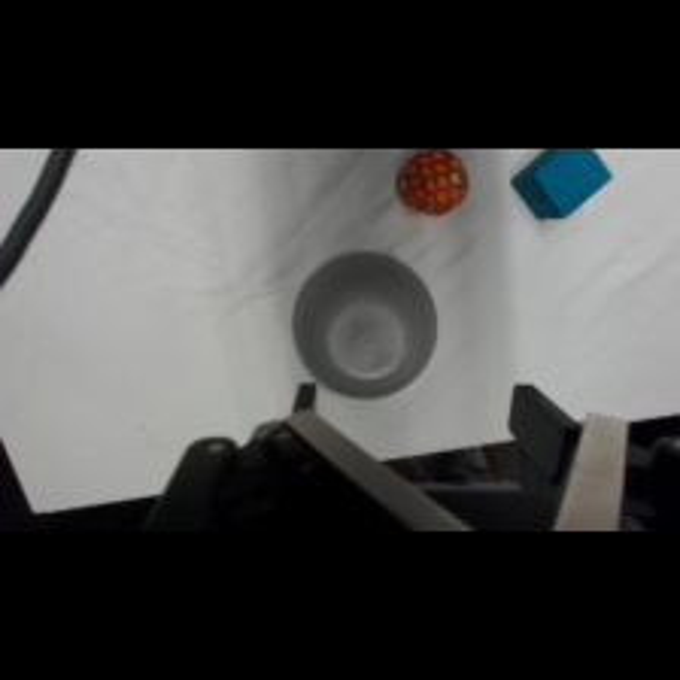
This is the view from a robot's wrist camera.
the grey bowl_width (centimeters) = 16.0
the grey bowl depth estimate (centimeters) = 41.5
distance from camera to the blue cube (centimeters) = 35.7
